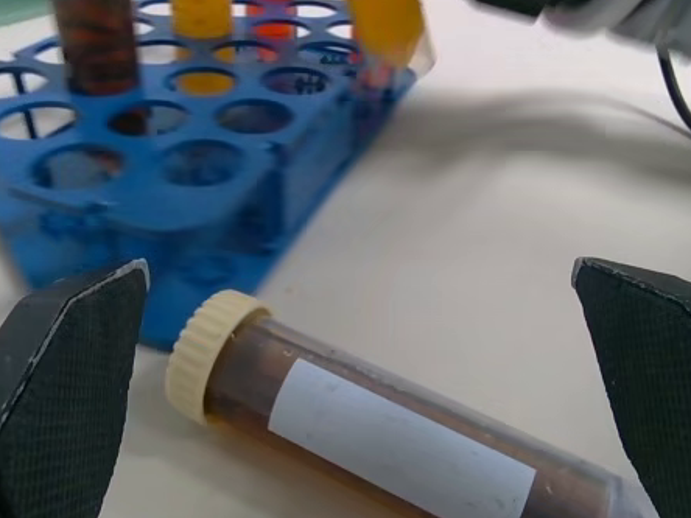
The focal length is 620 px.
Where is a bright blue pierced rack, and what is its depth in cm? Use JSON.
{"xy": [204, 195], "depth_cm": 17.9}
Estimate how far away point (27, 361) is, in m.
0.066
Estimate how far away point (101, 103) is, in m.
0.222
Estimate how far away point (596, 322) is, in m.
0.094
